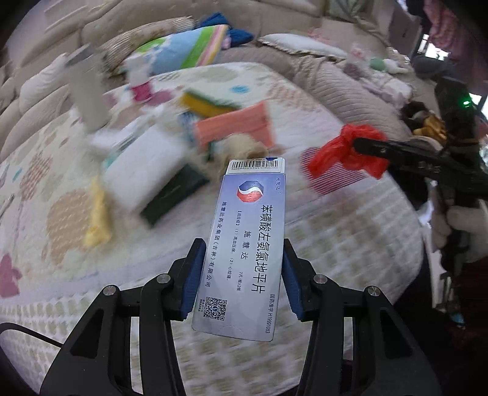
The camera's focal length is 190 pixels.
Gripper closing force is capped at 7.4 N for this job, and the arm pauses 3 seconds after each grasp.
<question>Would a 8 centimetres slot accommodate the medicine box at column 244, row 249 widthwise? (Y/N)</question>
<answer>Y.</answer>
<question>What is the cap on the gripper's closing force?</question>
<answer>7.4 N</answer>
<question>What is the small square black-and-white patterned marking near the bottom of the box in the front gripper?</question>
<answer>A QR code</answer>
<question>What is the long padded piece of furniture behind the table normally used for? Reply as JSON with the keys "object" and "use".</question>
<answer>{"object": "sofa", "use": "sitting or lounging on"}</answer>
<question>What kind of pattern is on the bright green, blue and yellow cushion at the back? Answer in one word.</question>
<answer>Striped</answer>
